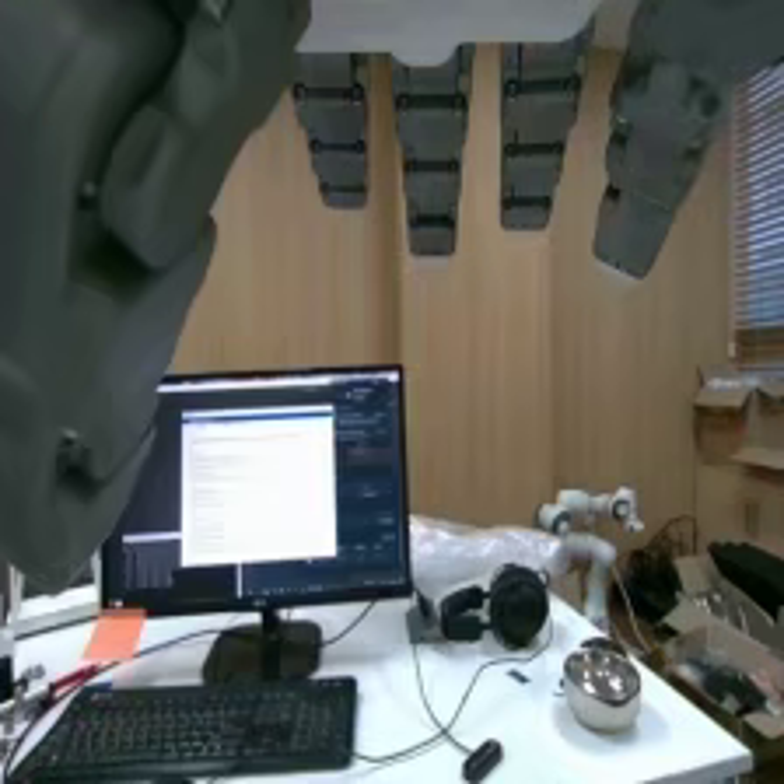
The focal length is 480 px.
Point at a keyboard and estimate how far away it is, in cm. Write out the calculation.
Location: (194, 726)
Edge pixels: (42, 738), (353, 726)
Span in pixels = √((353 - 42)² + (738 - 726)²) = 311 px
True span ≈ 45.0 cm
Distance = focal length × true span / span in pixels = 480 × 45.0 / 311 = 69.5 cm
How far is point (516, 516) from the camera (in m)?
2.651
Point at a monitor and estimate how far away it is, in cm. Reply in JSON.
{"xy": [264, 491], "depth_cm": 88.6}
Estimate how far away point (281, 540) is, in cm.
87.8
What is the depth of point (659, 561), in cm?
284.8
